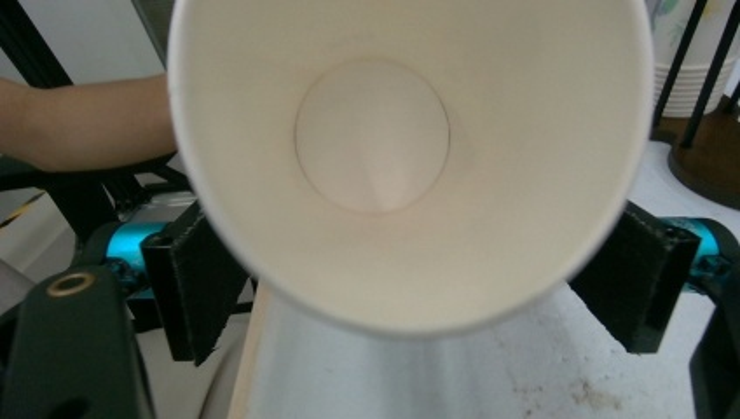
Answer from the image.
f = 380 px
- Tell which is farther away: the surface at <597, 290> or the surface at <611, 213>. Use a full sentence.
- For the surface at <597, 290> versus the surface at <611, 213>, the deeper object is the surface at <597, 290>.
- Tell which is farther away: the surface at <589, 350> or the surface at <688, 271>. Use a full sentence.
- For the surface at <589, 350> versus the surface at <688, 271>, the deeper object is the surface at <589, 350>.
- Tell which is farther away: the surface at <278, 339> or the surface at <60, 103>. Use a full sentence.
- For the surface at <278, 339> versus the surface at <60, 103>, the deeper object is the surface at <60, 103>.
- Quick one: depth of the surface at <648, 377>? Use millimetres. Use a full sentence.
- The surface at <648, 377> appears at a camera distance of 183 millimetres.
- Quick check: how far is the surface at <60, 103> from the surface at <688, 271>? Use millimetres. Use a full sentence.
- The surface at <60, 103> and the surface at <688, 271> sit about 464 millimetres from each other.
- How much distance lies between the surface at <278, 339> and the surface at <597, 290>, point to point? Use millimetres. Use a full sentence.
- Going straight from the surface at <278, 339> to the surface at <597, 290> covers 191 millimetres.
